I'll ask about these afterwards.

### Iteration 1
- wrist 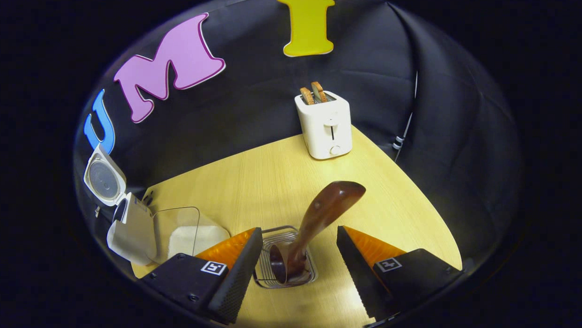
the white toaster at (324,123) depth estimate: 336 mm.
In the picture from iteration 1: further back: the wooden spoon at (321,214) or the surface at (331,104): The surface at (331,104).
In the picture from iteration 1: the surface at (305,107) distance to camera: 350 mm.

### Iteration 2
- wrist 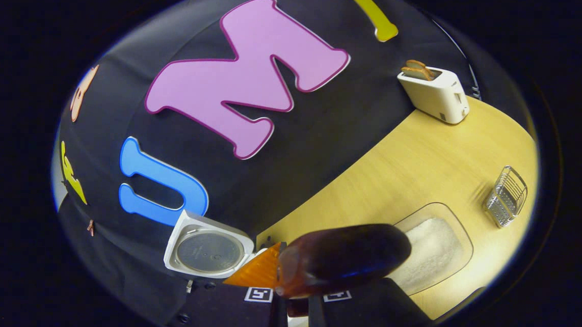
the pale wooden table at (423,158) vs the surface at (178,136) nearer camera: The surface at (178,136).
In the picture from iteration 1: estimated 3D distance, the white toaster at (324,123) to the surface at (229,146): 364 mm.
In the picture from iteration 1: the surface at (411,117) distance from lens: 414 mm.

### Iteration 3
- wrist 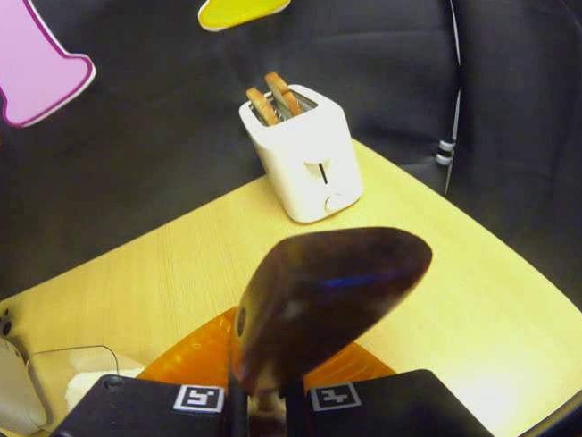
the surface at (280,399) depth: 84 mm.
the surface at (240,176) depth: 562 mm.
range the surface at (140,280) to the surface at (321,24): 604 mm.
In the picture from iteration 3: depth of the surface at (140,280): 453 mm.
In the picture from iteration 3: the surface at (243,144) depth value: 512 mm.
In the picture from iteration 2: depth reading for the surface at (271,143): 371 mm.
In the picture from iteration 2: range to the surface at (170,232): 401 mm.
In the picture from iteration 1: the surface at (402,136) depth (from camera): 505 mm.
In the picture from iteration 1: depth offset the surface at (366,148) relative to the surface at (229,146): -120 mm.
